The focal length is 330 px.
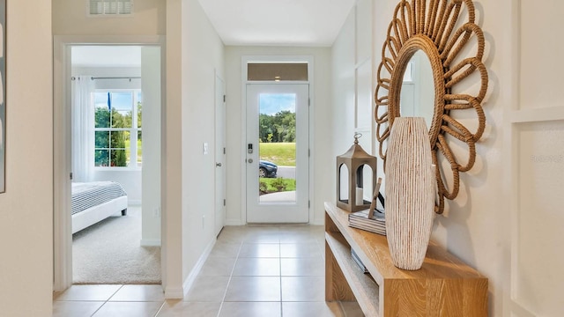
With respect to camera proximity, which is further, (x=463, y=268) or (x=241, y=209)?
(x=241, y=209)

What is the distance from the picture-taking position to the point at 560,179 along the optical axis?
84 cm

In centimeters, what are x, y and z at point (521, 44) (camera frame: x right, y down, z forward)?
(69, -33, 95)

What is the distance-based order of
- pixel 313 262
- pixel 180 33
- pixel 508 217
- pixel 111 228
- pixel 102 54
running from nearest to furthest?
1. pixel 508 217
2. pixel 180 33
3. pixel 313 262
4. pixel 111 228
5. pixel 102 54

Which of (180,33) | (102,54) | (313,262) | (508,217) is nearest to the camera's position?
(508,217)

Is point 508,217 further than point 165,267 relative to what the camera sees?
No

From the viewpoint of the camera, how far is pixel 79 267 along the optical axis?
303 centimetres

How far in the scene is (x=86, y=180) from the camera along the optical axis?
20.1 feet

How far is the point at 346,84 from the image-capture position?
350cm

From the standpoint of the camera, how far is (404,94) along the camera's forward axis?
1.79 m

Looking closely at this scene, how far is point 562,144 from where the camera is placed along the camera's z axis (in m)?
0.83

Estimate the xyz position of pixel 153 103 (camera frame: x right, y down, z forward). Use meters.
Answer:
(-1.44, -0.62, 3.69)

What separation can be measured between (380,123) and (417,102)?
1.63 feet

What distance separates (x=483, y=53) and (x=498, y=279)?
29.9 inches

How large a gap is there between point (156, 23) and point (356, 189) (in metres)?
1.95

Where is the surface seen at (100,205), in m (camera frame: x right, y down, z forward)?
(-2.46, 0.64, 4.43)

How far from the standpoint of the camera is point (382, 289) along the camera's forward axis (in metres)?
1.06

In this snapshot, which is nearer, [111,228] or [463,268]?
[463,268]

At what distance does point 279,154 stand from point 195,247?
203 cm

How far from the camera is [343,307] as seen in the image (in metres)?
2.29

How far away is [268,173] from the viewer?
4.62 m

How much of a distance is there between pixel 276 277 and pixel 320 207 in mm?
1933

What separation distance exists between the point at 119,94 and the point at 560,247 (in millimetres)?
6794
